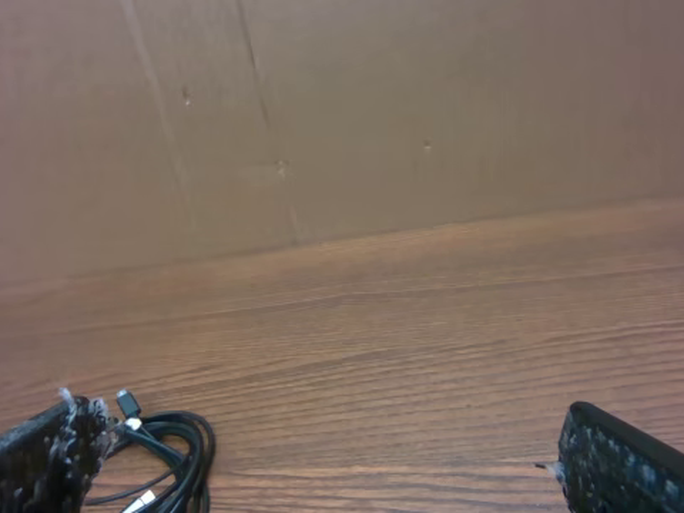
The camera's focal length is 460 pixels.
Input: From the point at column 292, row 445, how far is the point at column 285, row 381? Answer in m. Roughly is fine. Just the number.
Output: 0.07
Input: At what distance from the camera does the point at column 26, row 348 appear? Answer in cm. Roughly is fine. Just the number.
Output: 54
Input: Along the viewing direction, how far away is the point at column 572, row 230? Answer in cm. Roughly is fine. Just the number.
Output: 54
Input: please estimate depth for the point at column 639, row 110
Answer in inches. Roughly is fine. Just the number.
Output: 21
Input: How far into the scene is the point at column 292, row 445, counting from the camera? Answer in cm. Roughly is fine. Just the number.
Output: 33
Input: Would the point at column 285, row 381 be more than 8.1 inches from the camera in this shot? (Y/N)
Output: Y
